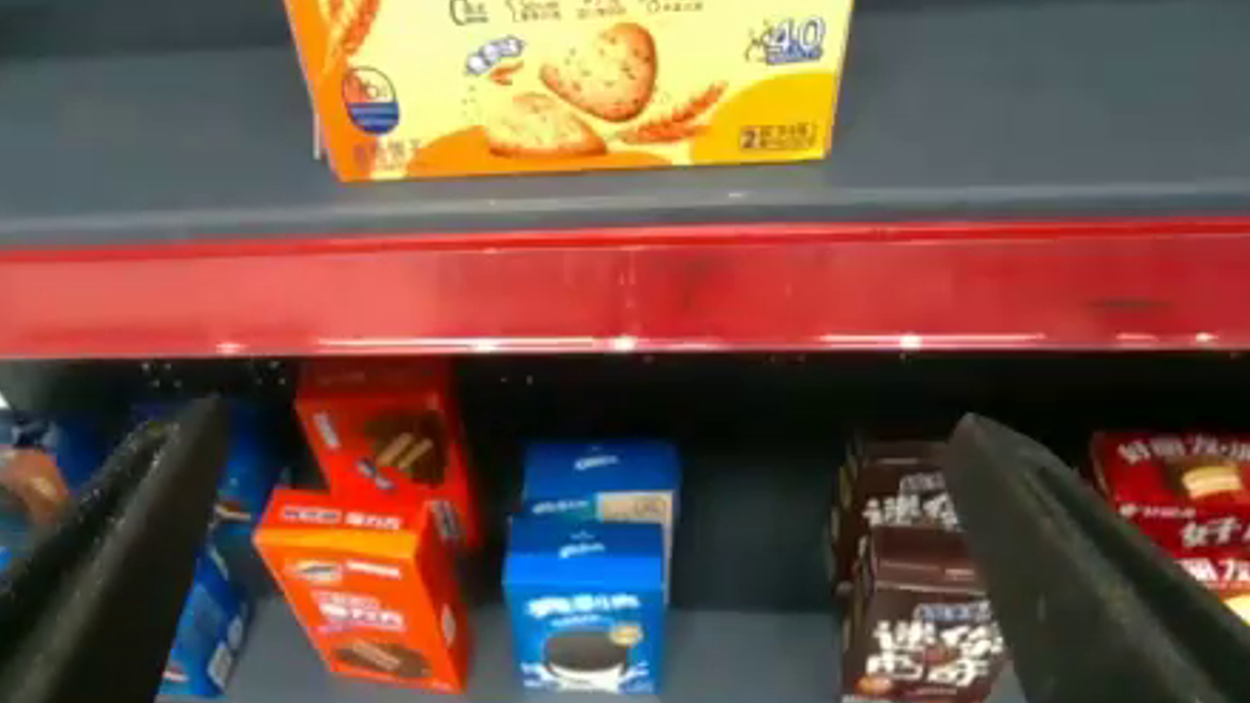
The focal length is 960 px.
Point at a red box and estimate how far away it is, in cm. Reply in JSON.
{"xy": [377, 405], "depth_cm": 64.0}
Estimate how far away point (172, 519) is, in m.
0.112
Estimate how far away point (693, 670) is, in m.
0.670
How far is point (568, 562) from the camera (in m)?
0.578
